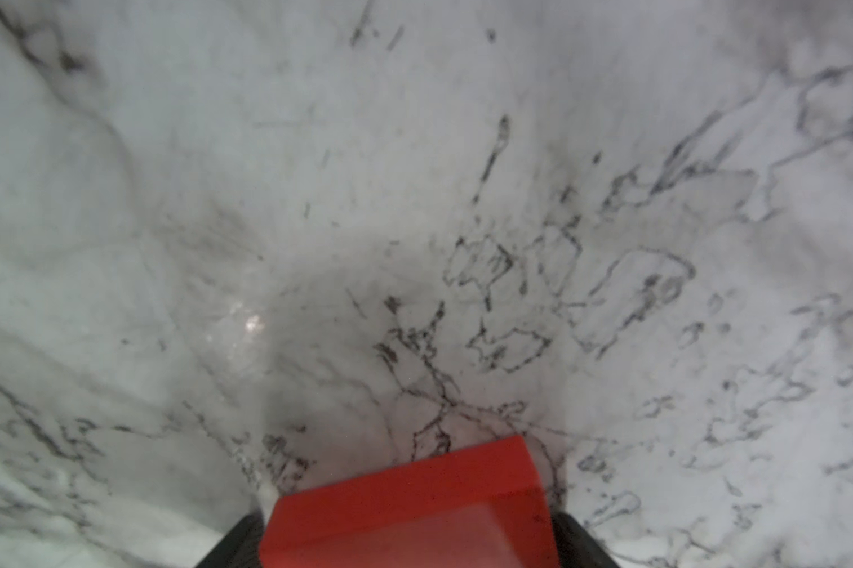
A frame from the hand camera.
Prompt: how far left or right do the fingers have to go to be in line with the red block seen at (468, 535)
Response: right 14mm

